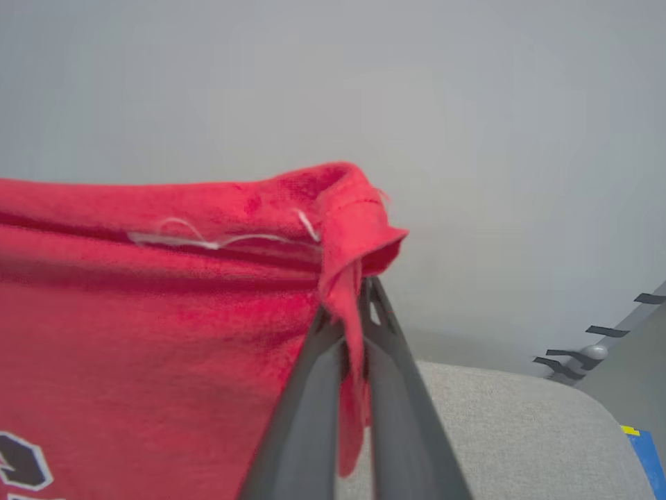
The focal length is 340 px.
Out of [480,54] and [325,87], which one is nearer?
[480,54]

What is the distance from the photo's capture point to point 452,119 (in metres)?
0.364

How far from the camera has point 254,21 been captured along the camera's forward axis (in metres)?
0.320

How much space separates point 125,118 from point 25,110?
0.137m

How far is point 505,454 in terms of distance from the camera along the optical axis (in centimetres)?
32.3

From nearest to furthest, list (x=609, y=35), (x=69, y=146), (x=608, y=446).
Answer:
1. (x=609, y=35)
2. (x=608, y=446)
3. (x=69, y=146)

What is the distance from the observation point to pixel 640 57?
0.296 m

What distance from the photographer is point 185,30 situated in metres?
0.333

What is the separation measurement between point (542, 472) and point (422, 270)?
282 mm

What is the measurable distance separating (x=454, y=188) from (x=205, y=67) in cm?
31.8

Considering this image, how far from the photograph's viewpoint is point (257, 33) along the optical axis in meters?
0.327

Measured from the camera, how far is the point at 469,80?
333 mm

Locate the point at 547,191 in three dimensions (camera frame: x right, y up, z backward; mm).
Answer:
(266, 73, -411)

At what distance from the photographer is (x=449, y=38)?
1.015 feet

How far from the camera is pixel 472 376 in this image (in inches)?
15.04

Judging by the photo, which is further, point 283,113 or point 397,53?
point 283,113

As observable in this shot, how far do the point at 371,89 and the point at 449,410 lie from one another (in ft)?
1.132

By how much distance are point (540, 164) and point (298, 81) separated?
0.955ft

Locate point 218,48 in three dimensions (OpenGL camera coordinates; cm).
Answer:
(-11.6, 20.4, -34.2)

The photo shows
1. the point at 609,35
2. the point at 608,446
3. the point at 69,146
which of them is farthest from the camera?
the point at 69,146

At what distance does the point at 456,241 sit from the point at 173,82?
406 mm

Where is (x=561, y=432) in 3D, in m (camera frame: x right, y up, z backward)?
(0.241, -0.193, -0.345)

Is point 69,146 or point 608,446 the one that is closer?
point 608,446
